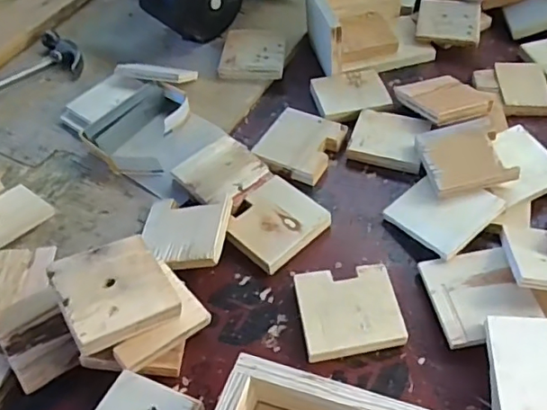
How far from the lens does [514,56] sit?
0.747 metres

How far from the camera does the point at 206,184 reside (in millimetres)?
609

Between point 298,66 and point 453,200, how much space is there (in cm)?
31.7

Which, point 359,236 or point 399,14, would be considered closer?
point 359,236

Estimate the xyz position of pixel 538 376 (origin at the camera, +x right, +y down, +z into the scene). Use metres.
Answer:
(0.217, 0.140, 0.435)

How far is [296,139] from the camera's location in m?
0.646

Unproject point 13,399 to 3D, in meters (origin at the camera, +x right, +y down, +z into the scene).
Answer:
(-0.225, 0.169, 0.489)

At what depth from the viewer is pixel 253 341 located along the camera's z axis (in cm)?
51.1

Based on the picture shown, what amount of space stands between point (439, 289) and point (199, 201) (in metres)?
0.267

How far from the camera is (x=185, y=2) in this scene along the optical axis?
0.724 metres

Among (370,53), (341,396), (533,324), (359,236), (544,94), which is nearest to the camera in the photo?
(341,396)

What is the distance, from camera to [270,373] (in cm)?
39.7

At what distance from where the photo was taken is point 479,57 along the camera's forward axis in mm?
757

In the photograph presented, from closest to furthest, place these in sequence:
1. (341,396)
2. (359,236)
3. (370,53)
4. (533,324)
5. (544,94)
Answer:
(341,396)
(533,324)
(359,236)
(544,94)
(370,53)

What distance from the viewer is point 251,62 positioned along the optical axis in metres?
0.749

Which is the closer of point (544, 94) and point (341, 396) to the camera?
point (341, 396)

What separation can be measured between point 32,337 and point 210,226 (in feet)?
0.617

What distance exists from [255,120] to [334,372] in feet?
1.151

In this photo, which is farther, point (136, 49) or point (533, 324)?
point (136, 49)

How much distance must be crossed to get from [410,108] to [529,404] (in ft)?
1.215

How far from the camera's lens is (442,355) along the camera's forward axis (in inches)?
19.22

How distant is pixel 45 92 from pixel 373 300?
1.690ft

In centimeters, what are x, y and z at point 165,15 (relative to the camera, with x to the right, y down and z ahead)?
(-14.6, -25.6, 74.7)
